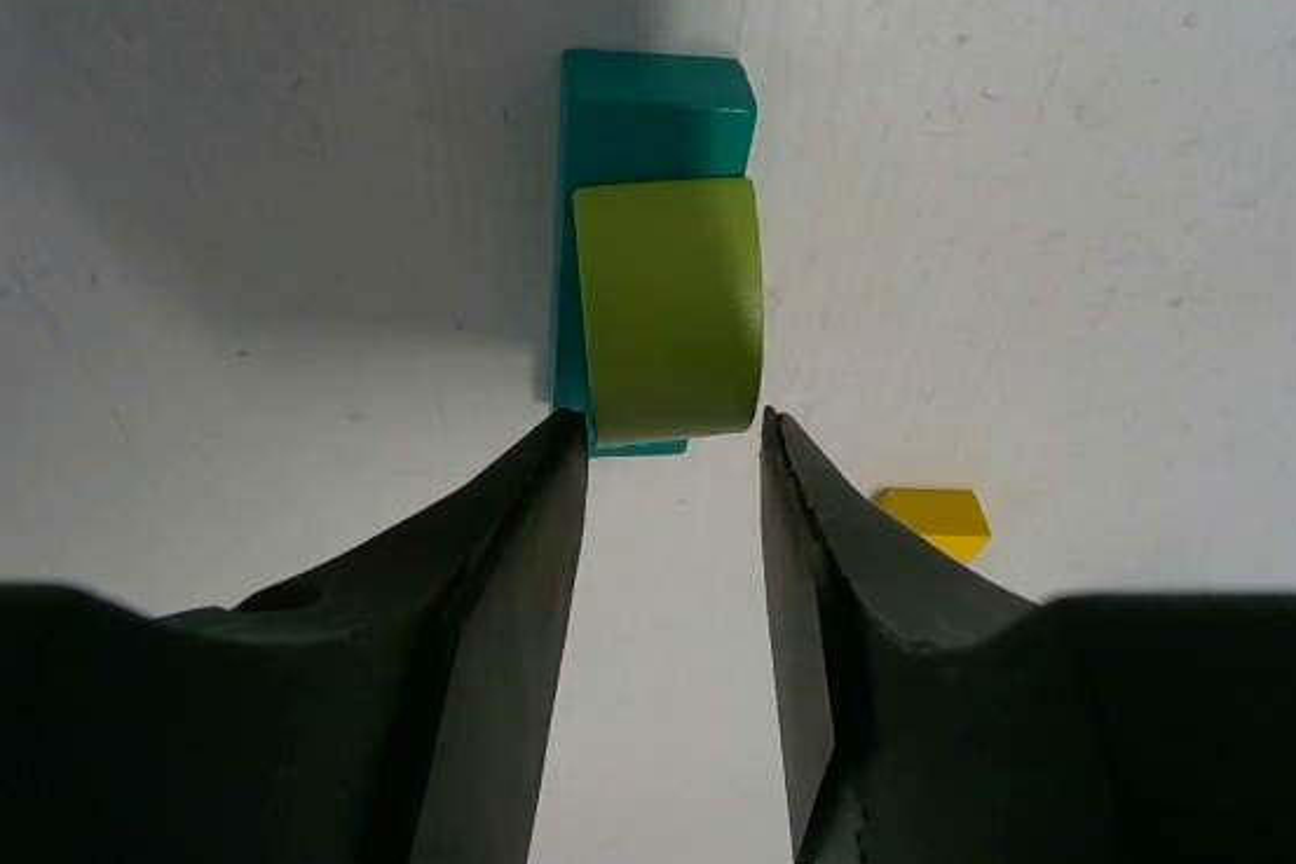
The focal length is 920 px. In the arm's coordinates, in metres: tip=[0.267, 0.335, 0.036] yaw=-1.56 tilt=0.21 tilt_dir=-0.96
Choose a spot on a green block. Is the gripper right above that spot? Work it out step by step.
Green block: pixel (666, 312)
Spot straight below the gripper: (655, 332)
Offset right in the picture ≈ -0.001 m
Offset up in the picture ≈ 0.036 m
Picture right, in the arm's axes = (cos(yaw), sin(yaw)) = (cos(-1.56), sin(-1.56)) = (0.011, -1.000)
Picture up, in the arm's axes = (-sin(yaw), cos(yaw)) = (1.000, 0.011)
Move = offset right × picture right + offset up × picture up = -0.001 × (0.011, -1.000) + 0.036 × (1.000, 0.011) = (0.036, 0.001) m
Target = tip + move = (0.267, 0.335) + (0.036, 0.001) = (0.303, 0.336) m
Distance to move = √(0.036² + 0.001²) = 0.036 m
Lined up (within 0.02 m)? 0.036 ≥ 0.02, so no
